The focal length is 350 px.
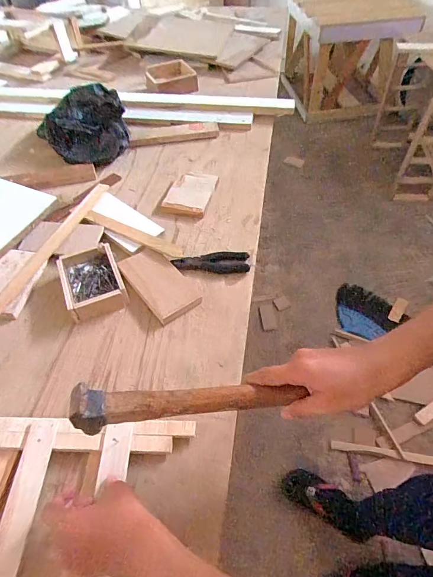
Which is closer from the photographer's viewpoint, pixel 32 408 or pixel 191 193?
pixel 32 408

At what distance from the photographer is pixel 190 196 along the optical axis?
0.779 meters

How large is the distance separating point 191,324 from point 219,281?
10.5 centimetres

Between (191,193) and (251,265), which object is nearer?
(251,265)

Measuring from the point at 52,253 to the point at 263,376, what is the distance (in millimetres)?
518

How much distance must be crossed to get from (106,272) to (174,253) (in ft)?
0.418

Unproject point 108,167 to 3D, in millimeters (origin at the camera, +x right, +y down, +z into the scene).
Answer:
(-270, -304, 886)

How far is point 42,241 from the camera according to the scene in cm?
71.3

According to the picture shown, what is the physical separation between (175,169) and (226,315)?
468 millimetres

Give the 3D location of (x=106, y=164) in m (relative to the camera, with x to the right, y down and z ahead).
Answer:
(-0.280, -0.318, 0.906)

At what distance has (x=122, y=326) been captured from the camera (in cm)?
59.5

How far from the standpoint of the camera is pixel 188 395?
363 millimetres

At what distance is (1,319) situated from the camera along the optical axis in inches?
23.70

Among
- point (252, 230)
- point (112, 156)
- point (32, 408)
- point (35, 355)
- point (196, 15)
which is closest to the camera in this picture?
point (32, 408)

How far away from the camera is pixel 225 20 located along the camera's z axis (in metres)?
1.479

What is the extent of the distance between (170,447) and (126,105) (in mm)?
983

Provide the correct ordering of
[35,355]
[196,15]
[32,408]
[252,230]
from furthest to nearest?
[196,15] → [252,230] → [35,355] → [32,408]

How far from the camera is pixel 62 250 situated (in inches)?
27.49

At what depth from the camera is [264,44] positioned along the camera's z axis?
1481mm

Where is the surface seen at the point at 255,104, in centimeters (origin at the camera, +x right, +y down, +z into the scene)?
(11.4, -53.2, 102.5)

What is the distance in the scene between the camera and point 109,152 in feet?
2.994

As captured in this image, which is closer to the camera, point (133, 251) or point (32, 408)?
point (32, 408)

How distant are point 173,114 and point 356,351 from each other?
906 mm
